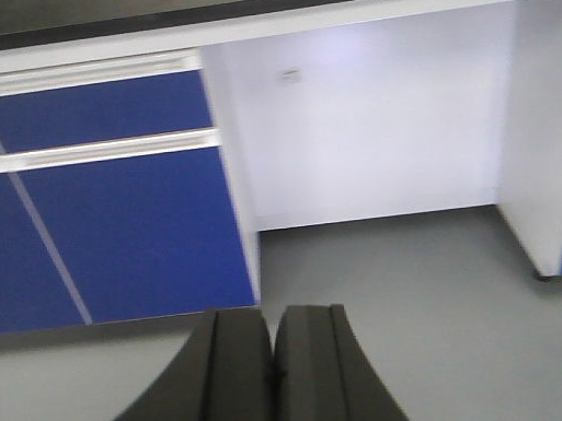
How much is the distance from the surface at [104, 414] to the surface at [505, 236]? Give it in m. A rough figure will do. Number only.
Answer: 1.1
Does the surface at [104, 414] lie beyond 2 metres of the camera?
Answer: No.
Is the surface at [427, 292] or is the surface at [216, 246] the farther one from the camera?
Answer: surface at [427, 292]
